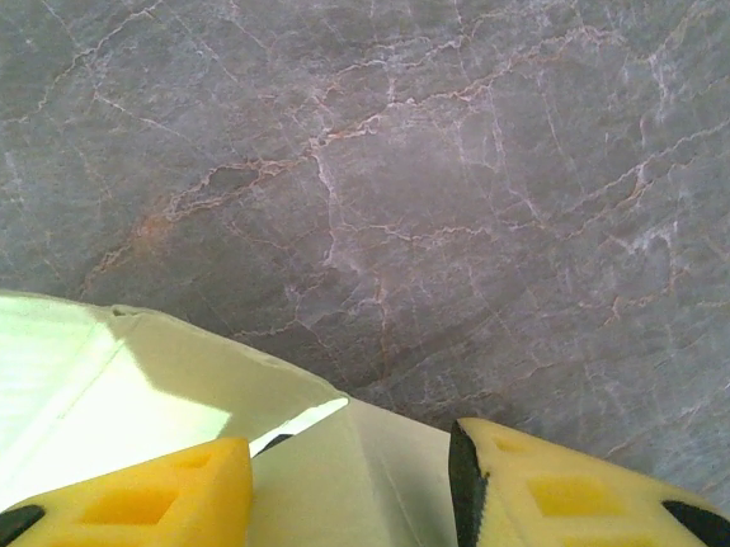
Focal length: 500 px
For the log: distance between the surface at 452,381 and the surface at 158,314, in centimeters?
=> My estimate is 12 centimeters.
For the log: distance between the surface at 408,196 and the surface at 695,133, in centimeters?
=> My estimate is 13 centimeters.
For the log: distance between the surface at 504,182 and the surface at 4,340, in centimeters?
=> My estimate is 18 centimeters.
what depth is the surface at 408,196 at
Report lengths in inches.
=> The surface at 408,196 sits about 7 inches away.
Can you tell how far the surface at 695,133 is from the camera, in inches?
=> Approximately 9 inches.
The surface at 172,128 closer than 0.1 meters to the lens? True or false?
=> False
